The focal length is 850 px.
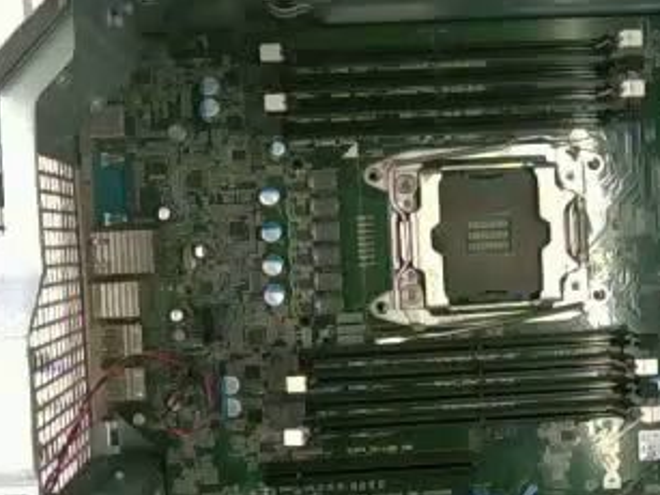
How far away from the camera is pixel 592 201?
36.1 cm

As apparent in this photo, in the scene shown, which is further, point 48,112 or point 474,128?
point 474,128

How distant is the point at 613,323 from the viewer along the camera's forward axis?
0.362 meters

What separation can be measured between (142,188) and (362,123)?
96 millimetres

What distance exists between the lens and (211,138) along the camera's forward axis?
0.357 m

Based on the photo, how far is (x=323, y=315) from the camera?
35.8 centimetres

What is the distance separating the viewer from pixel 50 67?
223 millimetres

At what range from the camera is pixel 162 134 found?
0.357 meters

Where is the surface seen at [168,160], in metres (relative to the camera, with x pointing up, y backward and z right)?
(0.036, -0.356, -0.068)

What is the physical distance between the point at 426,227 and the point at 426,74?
0.064 metres

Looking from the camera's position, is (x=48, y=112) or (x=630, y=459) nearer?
(x=48, y=112)

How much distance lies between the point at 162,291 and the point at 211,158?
6.0cm

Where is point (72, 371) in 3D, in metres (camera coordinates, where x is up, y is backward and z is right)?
(-0.044, -0.298, -0.091)

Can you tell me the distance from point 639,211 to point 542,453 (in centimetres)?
11.2

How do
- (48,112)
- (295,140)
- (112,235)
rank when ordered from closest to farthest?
(48,112)
(112,235)
(295,140)

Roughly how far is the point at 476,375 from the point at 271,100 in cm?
14.3

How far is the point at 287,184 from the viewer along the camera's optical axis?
35.8cm

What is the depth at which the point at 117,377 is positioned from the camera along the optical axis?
1.107 ft

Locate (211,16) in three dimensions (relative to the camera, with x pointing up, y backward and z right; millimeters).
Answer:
(89, -327, -45)

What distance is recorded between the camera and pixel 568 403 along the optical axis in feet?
1.185

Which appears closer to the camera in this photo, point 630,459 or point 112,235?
point 112,235

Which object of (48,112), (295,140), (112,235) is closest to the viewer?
(48,112)

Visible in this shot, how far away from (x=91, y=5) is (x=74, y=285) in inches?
4.27
